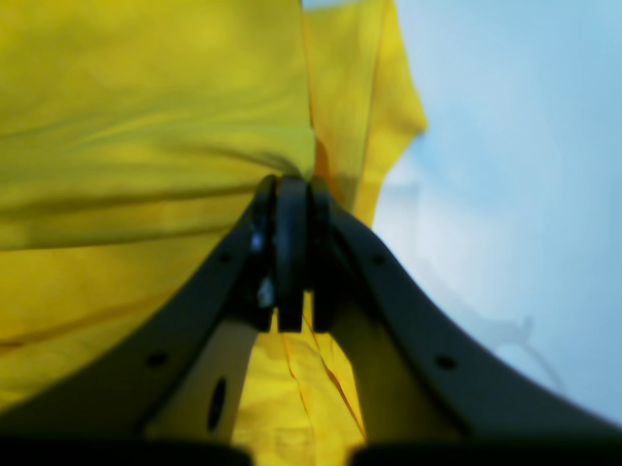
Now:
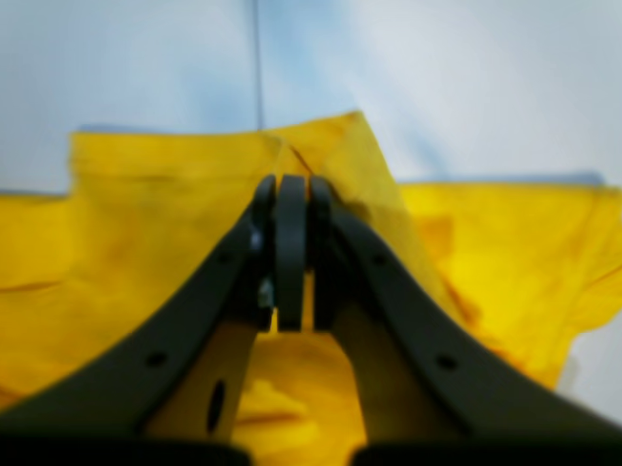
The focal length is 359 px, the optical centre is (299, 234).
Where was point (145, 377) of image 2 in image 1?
on the gripper
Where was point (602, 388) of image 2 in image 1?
[431, 235]
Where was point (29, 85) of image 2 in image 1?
out of view
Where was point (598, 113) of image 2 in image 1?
out of view
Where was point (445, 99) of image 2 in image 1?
out of view
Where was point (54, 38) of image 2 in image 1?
out of view
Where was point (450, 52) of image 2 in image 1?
out of view
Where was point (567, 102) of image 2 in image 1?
out of view
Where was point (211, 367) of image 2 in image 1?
on the gripper
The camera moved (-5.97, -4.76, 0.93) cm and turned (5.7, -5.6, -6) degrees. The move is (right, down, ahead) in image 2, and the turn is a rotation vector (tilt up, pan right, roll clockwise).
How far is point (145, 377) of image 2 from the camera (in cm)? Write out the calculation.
Same point in image 1: it moves with the camera, so can't triangulate
Depth by eye ≈ 5.4 cm
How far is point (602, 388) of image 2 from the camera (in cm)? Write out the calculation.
Same point in image 1: (431, 235)
Lens distortion: small
Without the rotation = (431, 235) rotated by (-5.7, 5.6, 6) degrees = (471, 288)
Disparity in x = 471 − 602 = -131 px
Pixels from centre = 471 − 299 = 172 px
Depth = (focal length × move right − pixels from centre × move ahead) ÷ disparity = (359 × (-5.97) − 172 × 0.93) ÷ (-131) = (-2143.23 − 159.96) ÷ (-131) = -2303.19 ÷ (-131) = 17.6 cm
